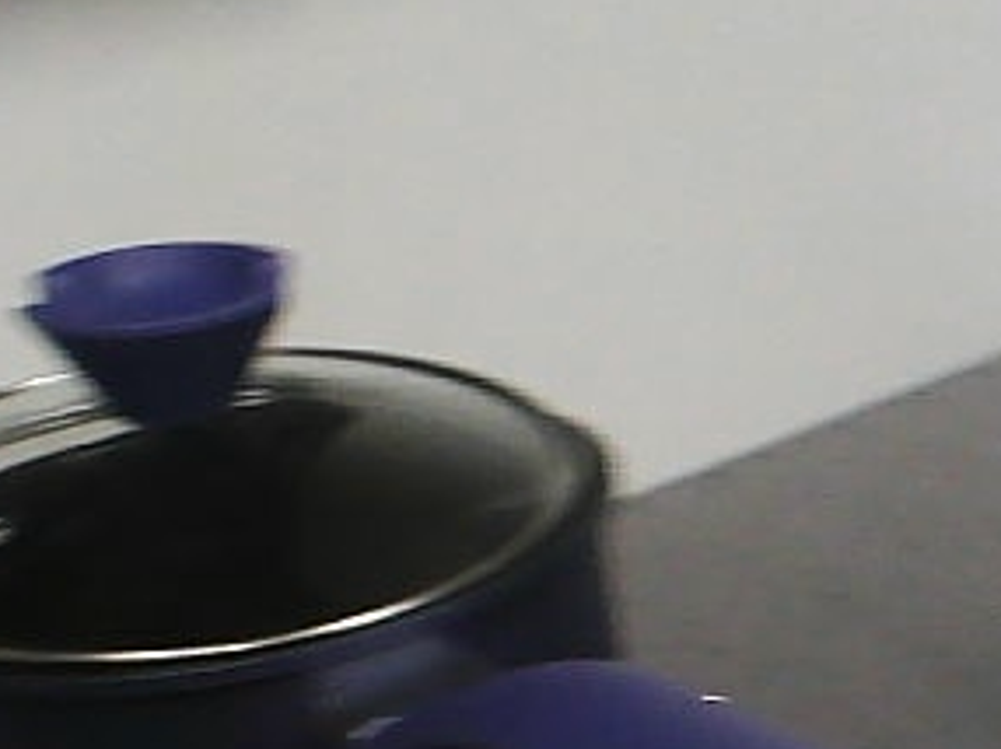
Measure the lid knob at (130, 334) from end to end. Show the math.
Physical size ≈ 4.1 cm
Opposite edges: (47, 334), (260, 334)
Apparent size = 260 − 47 = 213 px
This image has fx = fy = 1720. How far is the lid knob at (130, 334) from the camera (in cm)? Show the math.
Depth = focal length × physical size ÷ apparent size = 1720 × 4.1 ÷ 213 = 33.1 cm
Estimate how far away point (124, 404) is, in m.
0.344
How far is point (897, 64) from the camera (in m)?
0.784
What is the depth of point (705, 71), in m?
0.732
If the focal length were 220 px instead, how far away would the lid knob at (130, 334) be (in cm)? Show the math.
Depth = focal length × physical size ÷ apparent size = 220 × 4.1 ÷ 213 = 4.2 cm
